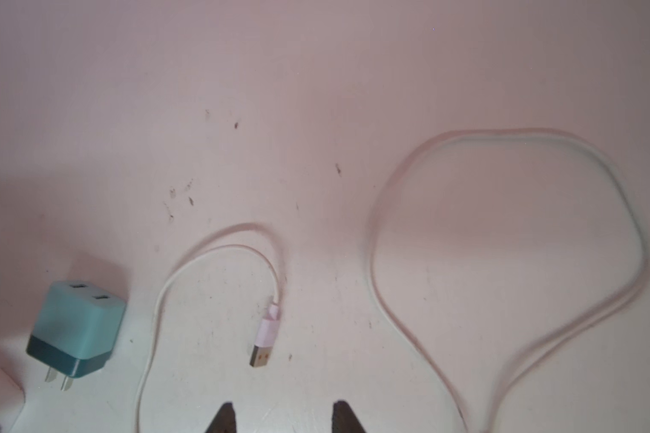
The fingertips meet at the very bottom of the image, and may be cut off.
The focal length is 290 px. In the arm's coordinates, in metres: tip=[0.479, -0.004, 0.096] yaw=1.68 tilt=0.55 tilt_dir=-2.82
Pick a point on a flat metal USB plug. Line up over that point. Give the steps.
Flat metal USB plug: at (263, 343)
Going straight down, the gripper lands at: (306, 354)
Error right in the picture ~ -0.025 m
Error up in the picture ~ 0.008 m
Picture right, in the arm's axes = (cos(yaw), sin(yaw)) = (cos(1.68), sin(1.68)) = (-0.109, 0.994)
Picture up, in the arm's axes = (-sin(yaw), cos(yaw)) = (-0.994, -0.109)
Move = error right * picture right + error up * picture up = -0.025 * (-0.109, 0.994) + 0.008 * (-0.994, -0.109) = (-0.005, -0.026) m
Goal = tip + move = (0.479, -0.004) + (-0.005, -0.026) = (0.474, -0.030) m
Length of the move = sqrt((-0.005)**2 + (-0.026)**2) = 0.026 m
Lined up already (within 0.02 m)? 0.026 >= 0.02, so no
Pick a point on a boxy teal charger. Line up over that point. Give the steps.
Boxy teal charger: at (75, 330)
Going straight down, the gripper lands at: (306, 354)
Error right in the picture ~ -0.138 m
Error up in the picture ~ 0.014 m
Picture right, in the arm's axes = (cos(yaw), sin(yaw)) = (cos(1.68), sin(1.68)) = (-0.109, 0.994)
Picture up, in the arm's axes = (-sin(yaw), cos(yaw)) = (-0.994, -0.109)
Move = error right * picture right + error up * picture up = -0.138 * (-0.109, 0.994) + 0.014 * (-0.994, -0.109) = (0.001, -0.139) m
Goal = tip + move = (0.479, -0.004) + (0.001, -0.139) = (0.480, -0.143) m
Length of the move = sqrt(0.001**2 + (-0.139)**2) = 0.139 m
Lined up already (within 0.02 m)? 0.139 >= 0.02, so no
